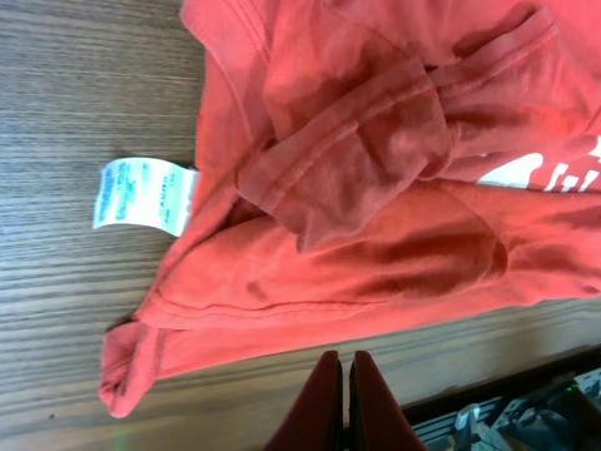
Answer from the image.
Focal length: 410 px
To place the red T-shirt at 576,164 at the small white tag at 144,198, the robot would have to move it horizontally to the left in the image.
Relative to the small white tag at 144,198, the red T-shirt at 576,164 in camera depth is farther.
